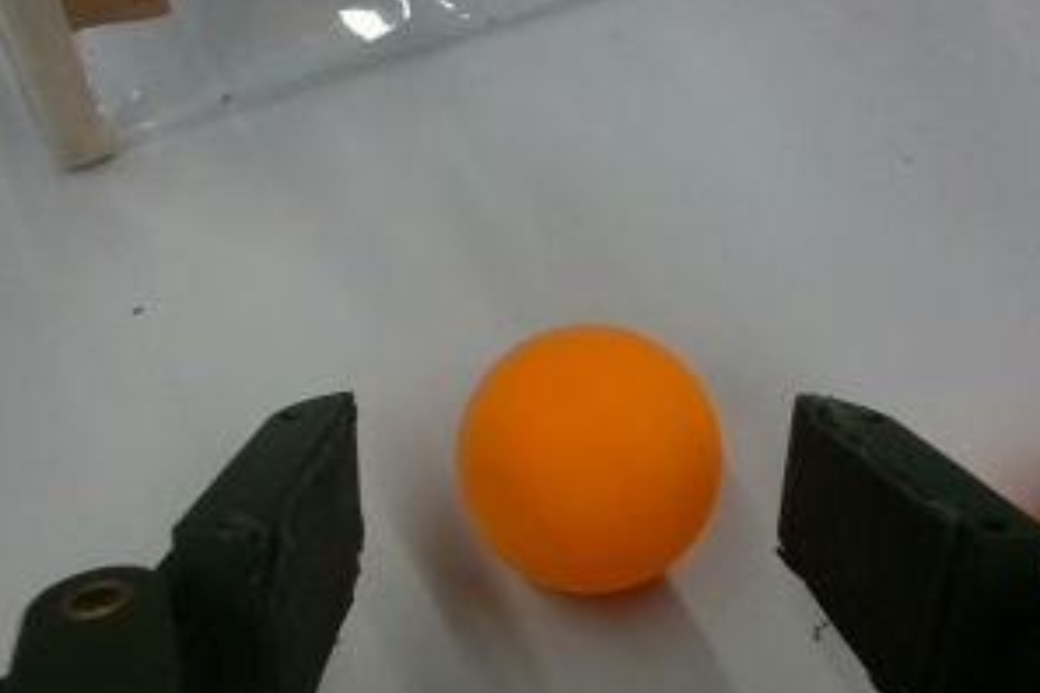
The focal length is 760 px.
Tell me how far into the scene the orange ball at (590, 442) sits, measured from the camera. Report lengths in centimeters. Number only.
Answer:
9.9
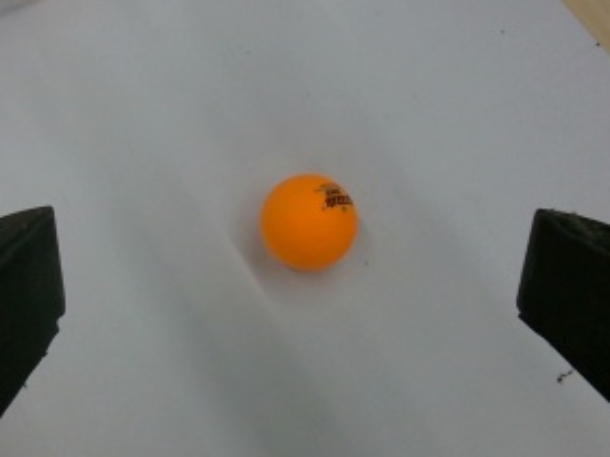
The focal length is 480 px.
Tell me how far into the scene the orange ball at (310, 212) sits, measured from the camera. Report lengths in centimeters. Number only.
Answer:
18.1
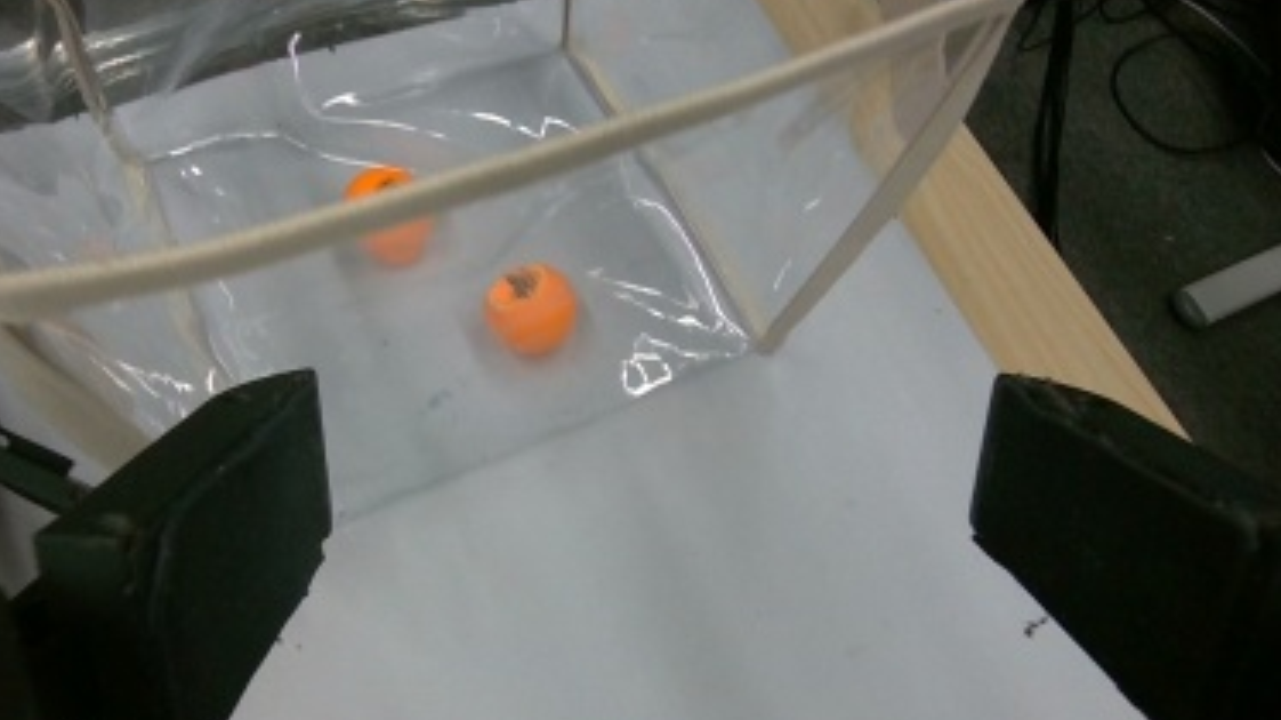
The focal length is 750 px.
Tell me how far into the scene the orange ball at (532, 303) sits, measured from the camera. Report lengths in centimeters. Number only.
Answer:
35.3
